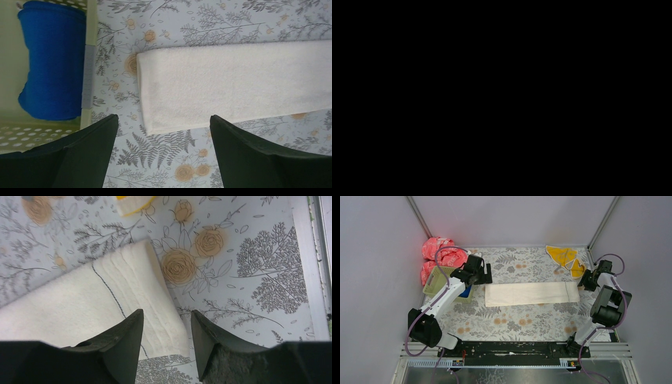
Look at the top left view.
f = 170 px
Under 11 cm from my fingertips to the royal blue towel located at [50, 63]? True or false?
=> False
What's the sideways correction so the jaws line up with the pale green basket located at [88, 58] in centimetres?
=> left: 9
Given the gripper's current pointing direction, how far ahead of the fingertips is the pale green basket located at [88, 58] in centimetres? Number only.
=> 8
